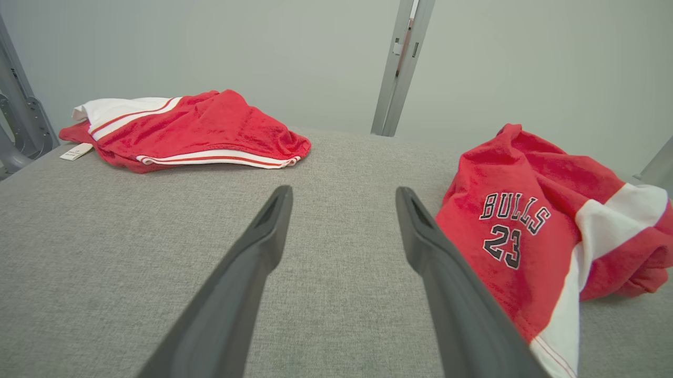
<question>Estimate the true distance between the spot at pixel (570, 159) and the spot at pixel (554, 32). I need it in cm. A rough figure will do.</question>
<answer>approximately 61 cm</answer>
<question>Out of the spot at pixel (167, 66) and the spot at pixel (606, 161), which is closer in?</question>
<answer>the spot at pixel (167, 66)</answer>
<question>Estimate how far from the lens the spot at pixel (58, 23) is. I need it in cm. A rough figure will do.</question>
<answer>approximately 58 cm</answer>
<question>Identify the one closer to the camera: the spot at pixel (301, 344) or the spot at pixel (570, 159).</question>
<answer>the spot at pixel (301, 344)</answer>
<question>distance from camera to the spot at pixel (554, 32) in cm? A rough figure will do.</question>
<answer>approximately 63 cm</answer>
